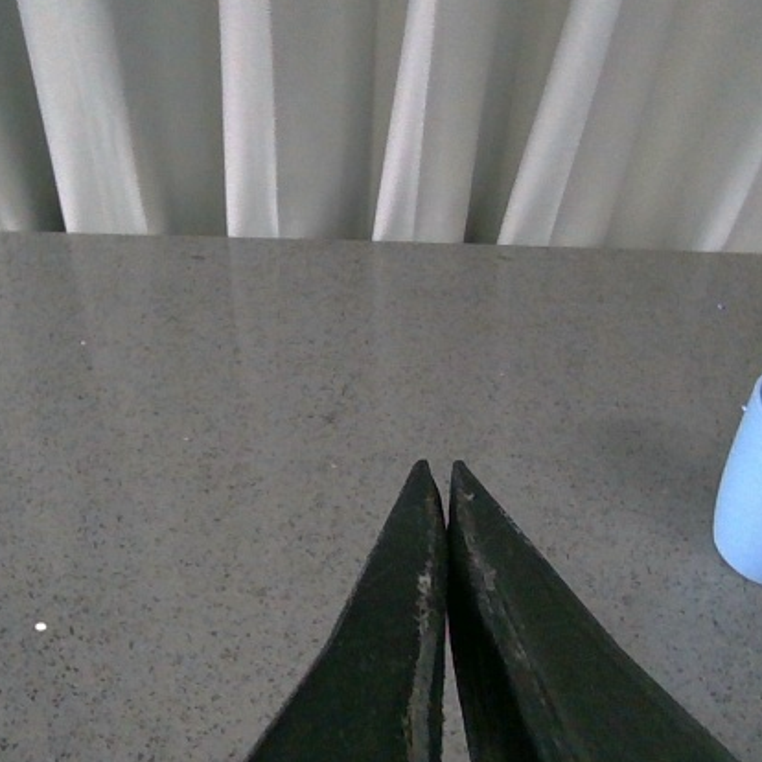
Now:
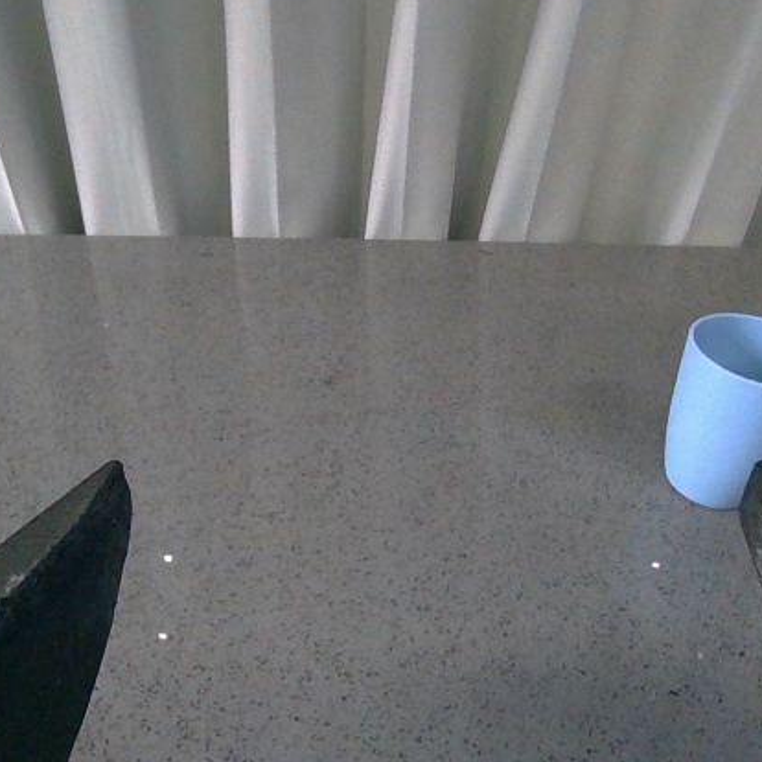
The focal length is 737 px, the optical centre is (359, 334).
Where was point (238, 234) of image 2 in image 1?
[233, 233]
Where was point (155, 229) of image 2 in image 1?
[141, 225]
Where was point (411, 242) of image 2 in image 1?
[423, 245]
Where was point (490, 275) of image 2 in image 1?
[510, 286]
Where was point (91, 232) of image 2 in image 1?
[71, 229]
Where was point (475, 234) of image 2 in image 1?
[494, 236]
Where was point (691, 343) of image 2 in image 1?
[756, 403]
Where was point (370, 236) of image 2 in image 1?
[379, 237]
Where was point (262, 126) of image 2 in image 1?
[259, 117]
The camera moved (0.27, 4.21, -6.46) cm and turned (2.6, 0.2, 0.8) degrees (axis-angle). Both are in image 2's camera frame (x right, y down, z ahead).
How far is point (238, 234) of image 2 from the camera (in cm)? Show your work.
In image 1: (233, 233)
Lens distortion: small
Corrected for the turn = (233, 233) rotated by (-2.6, -0.2, -0.8) degrees = (230, 269)
Shift in y = 269 − 234 = 35 px
Pixels from centre = 269 − 334 = -65 px
Depth = (focal length × move down − pixels from centre × move ahead) ÷ shift = (737 × 4.21 − (-65) × (-6.46)) ÷ 35 = (3102.77 − 419.9) ÷ 35 = 2682.87 ÷ 35 = 76.7 cm
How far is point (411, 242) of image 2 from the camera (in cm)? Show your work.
In image 1: (423, 245)
Lens distortion: small
Corrected for the turn = (423, 245) rotated by (-2.6, -0.2, -0.8) degrees = (419, 278)
Shift in y = 278 − 242 = 36 px
Pixels from centre = 278 − 334 = -56 px
Depth = (focal length × move down − pixels from centre × move ahead) ÷ shift = (737 × 4.21 − (-56) × (-6.46)) ÷ 36 = (3102.77 − 361.76) ÷ 36 = 2741.01 ÷ 36 = 76.1 cm
